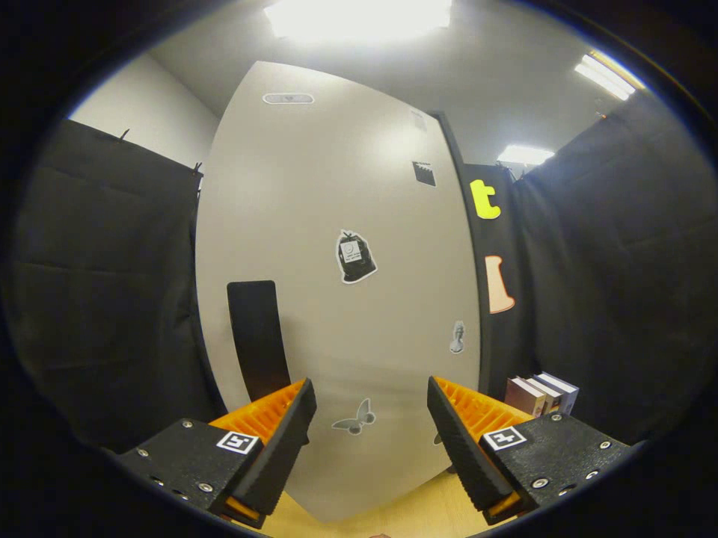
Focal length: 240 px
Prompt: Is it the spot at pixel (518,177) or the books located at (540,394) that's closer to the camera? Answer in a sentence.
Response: Of the spot at pixel (518,177) and the books located at (540,394), nearest the camera position is the books located at (540,394).

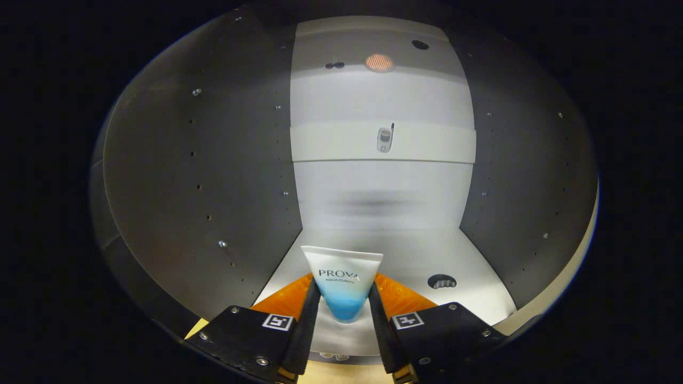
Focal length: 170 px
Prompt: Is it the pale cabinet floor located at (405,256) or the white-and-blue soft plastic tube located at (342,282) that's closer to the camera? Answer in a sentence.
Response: Of the pale cabinet floor located at (405,256) and the white-and-blue soft plastic tube located at (342,282), nearest the camera position is the white-and-blue soft plastic tube.

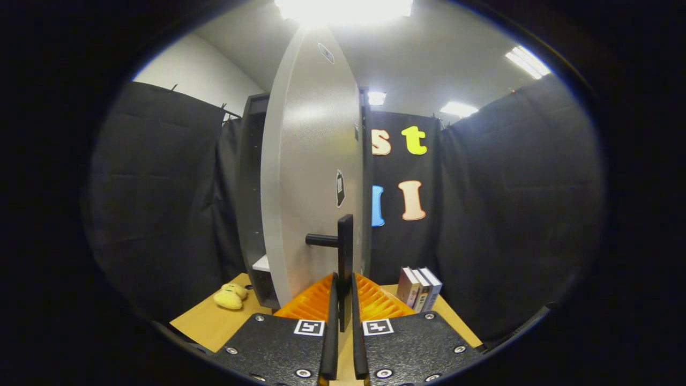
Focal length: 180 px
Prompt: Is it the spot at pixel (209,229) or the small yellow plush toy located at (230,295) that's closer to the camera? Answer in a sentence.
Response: Of the spot at pixel (209,229) and the small yellow plush toy located at (230,295), nearest the camera position is the small yellow plush toy located at (230,295).

